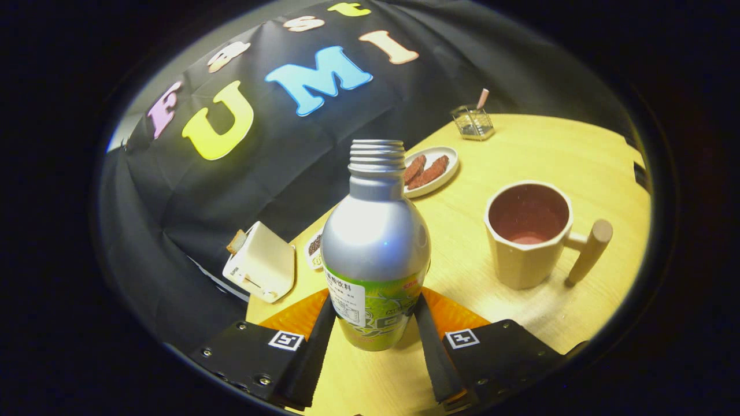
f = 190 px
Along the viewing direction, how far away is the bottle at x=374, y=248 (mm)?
Roughly 82 mm.
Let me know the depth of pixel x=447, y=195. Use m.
The depth is 0.352 m.
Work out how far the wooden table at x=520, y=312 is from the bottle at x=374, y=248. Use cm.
approx 20.1 cm
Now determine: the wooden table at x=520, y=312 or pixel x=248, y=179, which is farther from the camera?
I'd go with pixel x=248, y=179.
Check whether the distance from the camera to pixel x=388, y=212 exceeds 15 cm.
no
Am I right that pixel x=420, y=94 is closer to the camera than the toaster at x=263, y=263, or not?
no
